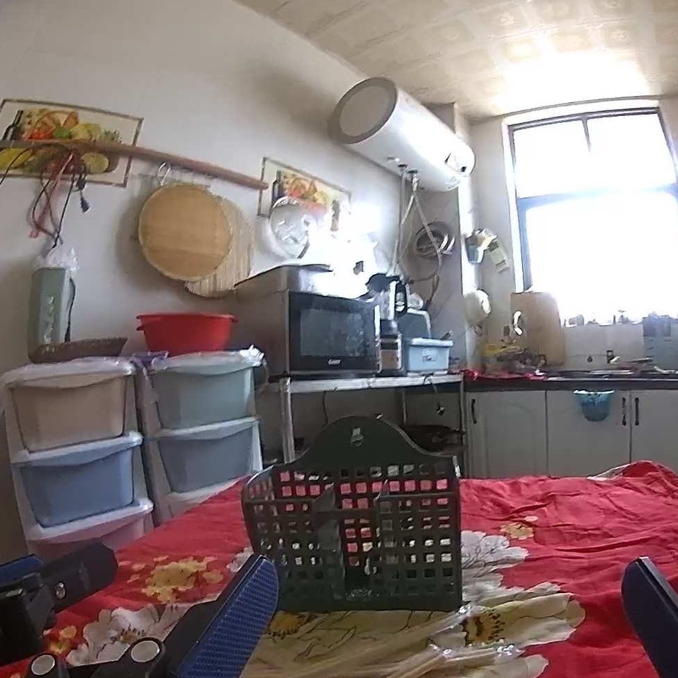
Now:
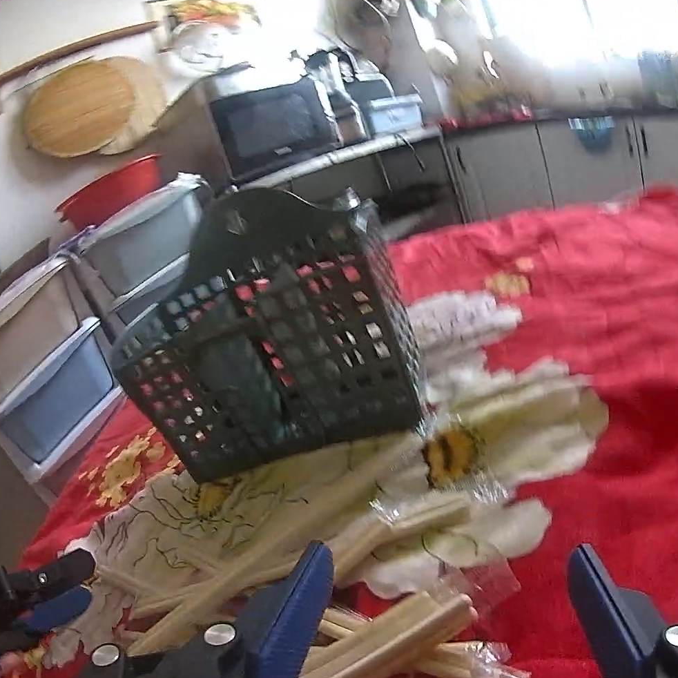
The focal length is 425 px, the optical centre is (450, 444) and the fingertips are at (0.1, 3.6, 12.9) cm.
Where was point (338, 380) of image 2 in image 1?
[410, 569]
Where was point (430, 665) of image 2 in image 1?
out of view
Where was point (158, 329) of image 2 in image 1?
[269, 488]
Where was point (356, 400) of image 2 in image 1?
[419, 584]
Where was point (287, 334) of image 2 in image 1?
[389, 528]
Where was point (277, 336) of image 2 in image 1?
[383, 527]
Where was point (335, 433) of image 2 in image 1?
[397, 603]
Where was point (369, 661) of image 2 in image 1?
out of view
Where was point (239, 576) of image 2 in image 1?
[319, 673]
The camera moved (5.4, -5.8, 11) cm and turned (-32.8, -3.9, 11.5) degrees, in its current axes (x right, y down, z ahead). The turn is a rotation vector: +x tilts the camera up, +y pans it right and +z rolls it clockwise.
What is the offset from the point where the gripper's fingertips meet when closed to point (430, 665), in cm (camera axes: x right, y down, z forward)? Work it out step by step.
Match in image 1: out of view, so can't triangulate
Estimated depth ≈ 13.3 cm
Right of the camera ≈ -0.7 cm
Down from the camera ≈ 7.6 cm
From the fingertips = (right, down, depth) - fingertips = (-0.7, 7.6, 13.3) - (0.1, 3.6, 12.9) = (-0.8, 4.0, 0.4) cm
Between the fingers? no
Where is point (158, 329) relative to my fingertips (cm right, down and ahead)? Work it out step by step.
Match in image 1: (269, 488)
Lens distortion: too large to triangulate
Estimated depth ≈ 23.9 cm
Right of the camera ≈ -20.5 cm
Down from the camera ≈ -8.1 cm
From the fingertips = (right, down, depth) - fingertips = (-20.5, -8.1, 23.9) - (0.1, 3.6, 12.9) = (-20.6, -11.7, 11.0) cm
Between the fingers? no
